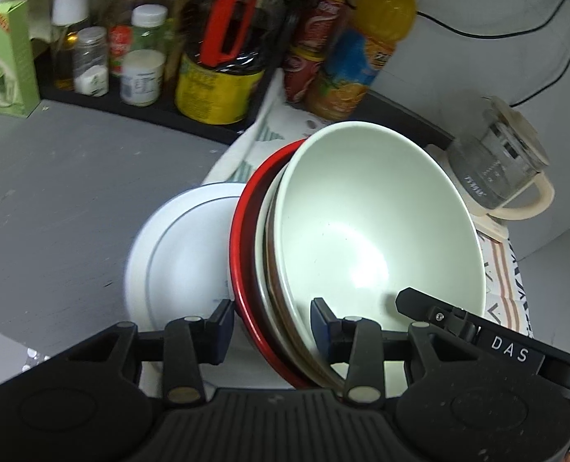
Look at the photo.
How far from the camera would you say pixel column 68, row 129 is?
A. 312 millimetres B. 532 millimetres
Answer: A.
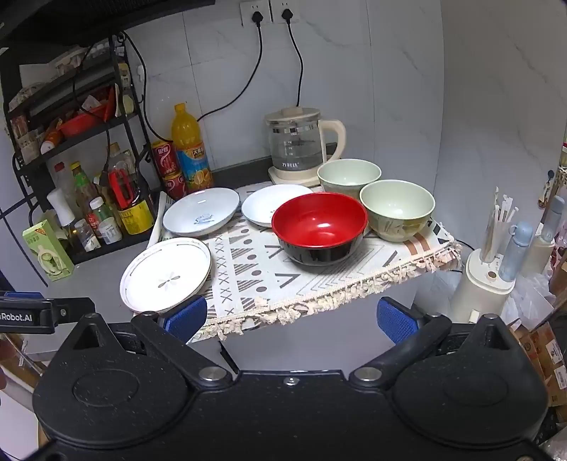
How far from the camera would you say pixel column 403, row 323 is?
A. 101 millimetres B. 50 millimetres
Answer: A.
